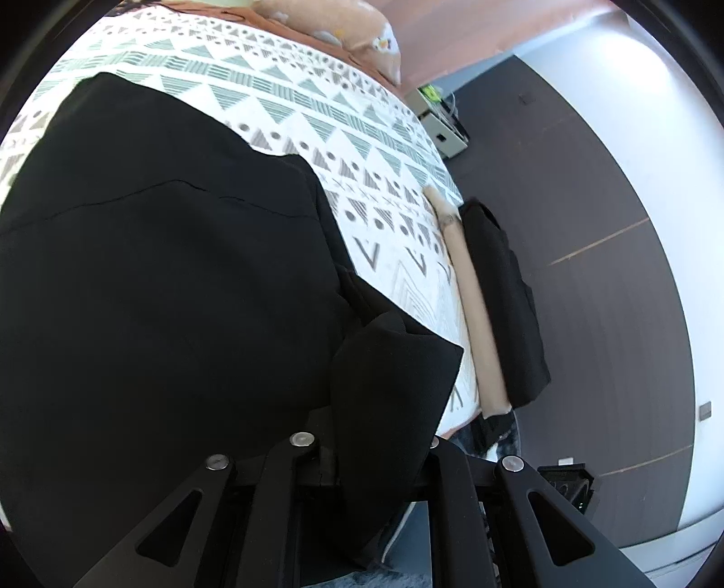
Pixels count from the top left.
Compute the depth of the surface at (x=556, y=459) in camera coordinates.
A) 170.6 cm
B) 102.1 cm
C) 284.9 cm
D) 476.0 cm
B
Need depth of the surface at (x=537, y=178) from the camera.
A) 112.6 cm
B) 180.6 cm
A
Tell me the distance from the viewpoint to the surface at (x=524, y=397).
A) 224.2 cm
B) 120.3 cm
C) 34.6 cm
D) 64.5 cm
C
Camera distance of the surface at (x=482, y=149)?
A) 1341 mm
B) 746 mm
A
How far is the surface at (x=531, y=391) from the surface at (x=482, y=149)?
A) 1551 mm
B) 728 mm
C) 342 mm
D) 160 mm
A
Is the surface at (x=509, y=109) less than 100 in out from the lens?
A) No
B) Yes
B
